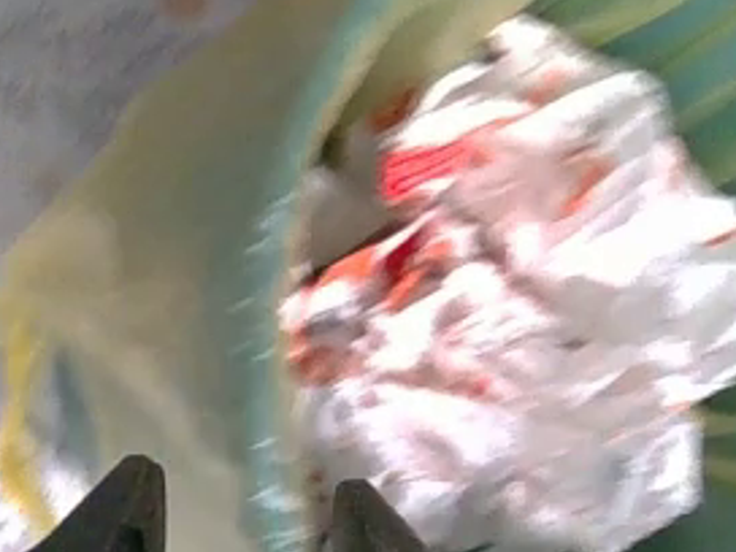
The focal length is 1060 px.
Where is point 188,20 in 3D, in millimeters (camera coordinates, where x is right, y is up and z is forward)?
(-81, 114, 476)

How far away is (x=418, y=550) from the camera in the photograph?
10.8cm

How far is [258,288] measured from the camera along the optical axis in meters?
0.167

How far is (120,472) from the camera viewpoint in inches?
5.32

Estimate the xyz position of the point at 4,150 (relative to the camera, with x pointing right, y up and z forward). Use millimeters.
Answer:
(-152, 53, 432)

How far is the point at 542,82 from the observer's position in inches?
11.34

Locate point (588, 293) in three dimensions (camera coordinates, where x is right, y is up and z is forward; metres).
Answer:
(0.059, -0.005, 0.292)

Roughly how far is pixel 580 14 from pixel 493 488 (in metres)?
0.128

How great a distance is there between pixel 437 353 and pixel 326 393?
0.104 feet

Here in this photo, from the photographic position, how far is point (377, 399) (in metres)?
0.284

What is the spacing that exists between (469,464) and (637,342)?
0.056 m

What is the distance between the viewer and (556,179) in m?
0.289

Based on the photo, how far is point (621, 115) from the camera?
293 mm

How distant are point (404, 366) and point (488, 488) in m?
0.042

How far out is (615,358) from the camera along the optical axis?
29.3cm

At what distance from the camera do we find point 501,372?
0.290 meters
